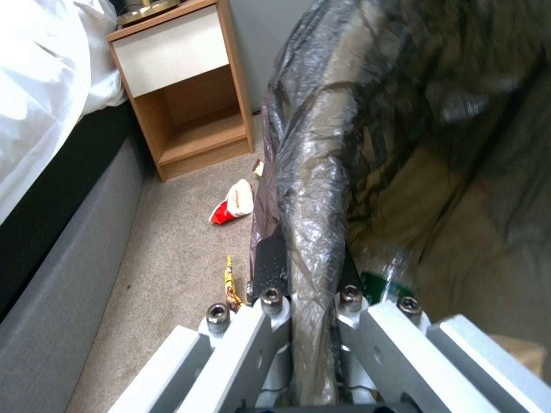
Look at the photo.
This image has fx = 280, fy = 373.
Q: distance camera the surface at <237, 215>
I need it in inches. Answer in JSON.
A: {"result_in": 33}
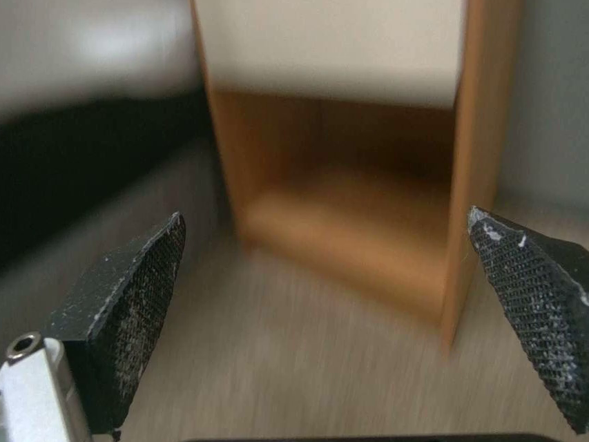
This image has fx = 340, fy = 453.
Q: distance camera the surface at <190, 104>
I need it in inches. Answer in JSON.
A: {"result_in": 21}
